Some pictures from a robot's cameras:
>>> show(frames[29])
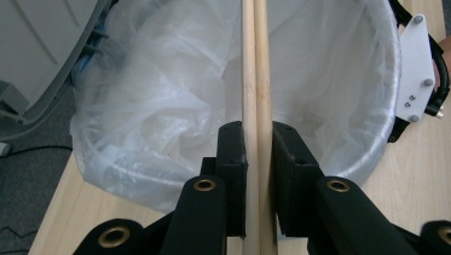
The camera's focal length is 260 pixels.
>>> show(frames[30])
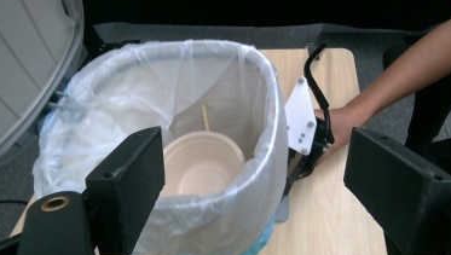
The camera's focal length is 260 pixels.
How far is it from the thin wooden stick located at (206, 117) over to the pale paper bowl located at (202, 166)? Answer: ~6.7 cm
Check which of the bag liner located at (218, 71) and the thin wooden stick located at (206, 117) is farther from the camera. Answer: The thin wooden stick sits farther back.
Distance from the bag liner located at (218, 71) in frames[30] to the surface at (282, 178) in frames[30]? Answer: Best guess: 13.6 cm.
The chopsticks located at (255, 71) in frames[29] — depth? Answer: 10.9 cm, roughly.
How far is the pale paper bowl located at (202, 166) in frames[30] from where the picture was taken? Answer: Around 36.2 cm.
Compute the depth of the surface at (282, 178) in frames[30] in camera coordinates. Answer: 26.8 cm from the camera.
